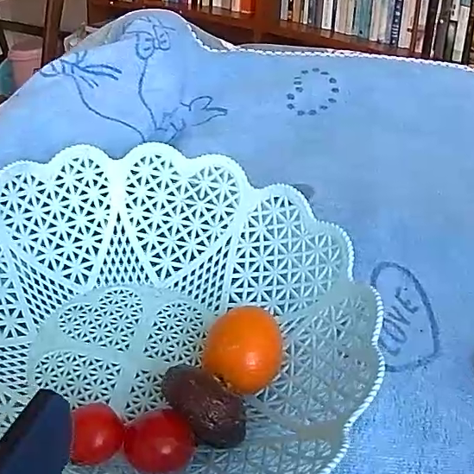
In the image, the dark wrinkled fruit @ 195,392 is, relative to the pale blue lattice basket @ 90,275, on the right.
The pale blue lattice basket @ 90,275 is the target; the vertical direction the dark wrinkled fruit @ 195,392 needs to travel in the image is up.
